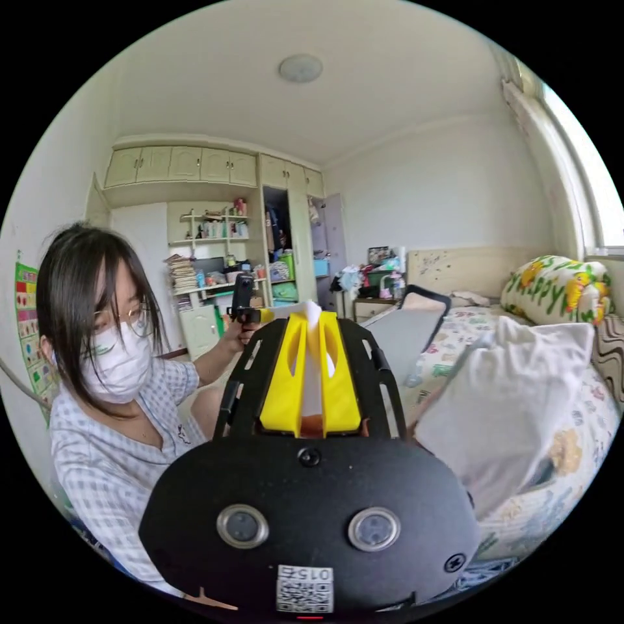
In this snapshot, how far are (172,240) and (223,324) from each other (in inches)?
58.50

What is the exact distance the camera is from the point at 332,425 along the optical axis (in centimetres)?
5.8

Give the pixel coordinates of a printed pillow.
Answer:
(559, 285)

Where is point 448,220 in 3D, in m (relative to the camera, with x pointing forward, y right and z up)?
(1.806, 1.778, 1.255)

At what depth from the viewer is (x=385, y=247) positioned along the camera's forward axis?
2528mm

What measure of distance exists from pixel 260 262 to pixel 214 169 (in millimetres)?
1560

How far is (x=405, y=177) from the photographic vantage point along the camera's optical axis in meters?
1.988

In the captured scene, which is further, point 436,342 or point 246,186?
point 246,186

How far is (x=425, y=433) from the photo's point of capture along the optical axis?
0.932ft

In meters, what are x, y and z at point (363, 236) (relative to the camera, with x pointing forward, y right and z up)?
(2.750, 0.828, 1.300)

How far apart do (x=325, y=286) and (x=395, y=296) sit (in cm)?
157.0

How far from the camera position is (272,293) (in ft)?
9.013

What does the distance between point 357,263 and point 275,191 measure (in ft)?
5.847

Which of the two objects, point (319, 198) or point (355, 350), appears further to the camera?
point (319, 198)

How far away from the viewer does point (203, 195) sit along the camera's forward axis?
2121mm

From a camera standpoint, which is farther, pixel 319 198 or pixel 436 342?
pixel 319 198

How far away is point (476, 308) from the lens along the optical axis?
1.385 m

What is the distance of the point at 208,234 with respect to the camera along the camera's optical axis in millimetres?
2285
